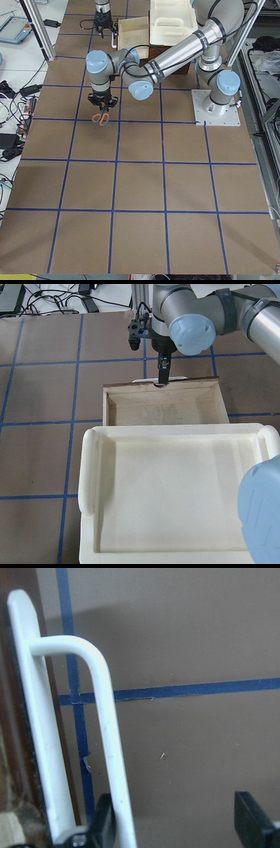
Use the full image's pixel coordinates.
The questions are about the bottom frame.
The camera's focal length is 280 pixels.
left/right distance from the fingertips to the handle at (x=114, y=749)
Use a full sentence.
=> Compared with the fingertips, the handle at (x=114, y=749) sits off to the side by 3.0 cm left.
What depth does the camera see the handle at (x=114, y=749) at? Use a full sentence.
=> The handle at (x=114, y=749) has a depth from the camera of 12.9 cm.
